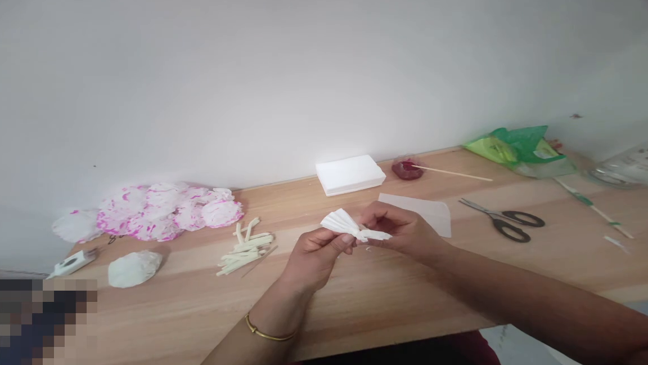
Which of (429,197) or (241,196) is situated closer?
(429,197)

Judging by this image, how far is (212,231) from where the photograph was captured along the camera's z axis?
0.394 m

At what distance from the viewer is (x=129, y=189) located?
0.342 m

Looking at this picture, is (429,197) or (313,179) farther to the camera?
(313,179)

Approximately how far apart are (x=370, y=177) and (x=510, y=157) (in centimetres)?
31.5

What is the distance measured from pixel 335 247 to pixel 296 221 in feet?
0.547

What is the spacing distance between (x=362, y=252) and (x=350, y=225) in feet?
0.421

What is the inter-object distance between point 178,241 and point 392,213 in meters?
0.459

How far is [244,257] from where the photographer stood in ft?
1.086

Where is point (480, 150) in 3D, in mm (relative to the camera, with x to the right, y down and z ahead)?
(367, -99, 453)

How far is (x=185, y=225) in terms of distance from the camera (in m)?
0.371

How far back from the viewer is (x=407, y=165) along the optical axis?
0.454 m

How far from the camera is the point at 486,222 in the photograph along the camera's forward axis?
355 mm

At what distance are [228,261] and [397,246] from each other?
305 mm

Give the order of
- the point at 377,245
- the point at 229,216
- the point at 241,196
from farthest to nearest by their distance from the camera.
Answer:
the point at 241,196, the point at 229,216, the point at 377,245

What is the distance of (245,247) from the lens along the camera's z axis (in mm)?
344

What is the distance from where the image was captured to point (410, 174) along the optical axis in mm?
418

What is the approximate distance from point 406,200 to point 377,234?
0.742 ft

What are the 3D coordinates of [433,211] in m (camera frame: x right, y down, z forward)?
(0.215, 0.076, 0.377)

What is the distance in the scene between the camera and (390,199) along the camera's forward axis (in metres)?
0.402

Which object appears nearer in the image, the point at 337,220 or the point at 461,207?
the point at 337,220

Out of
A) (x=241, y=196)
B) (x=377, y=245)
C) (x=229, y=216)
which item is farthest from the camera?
(x=241, y=196)

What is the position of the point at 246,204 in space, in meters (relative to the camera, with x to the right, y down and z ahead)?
(-0.193, 0.073, 0.430)
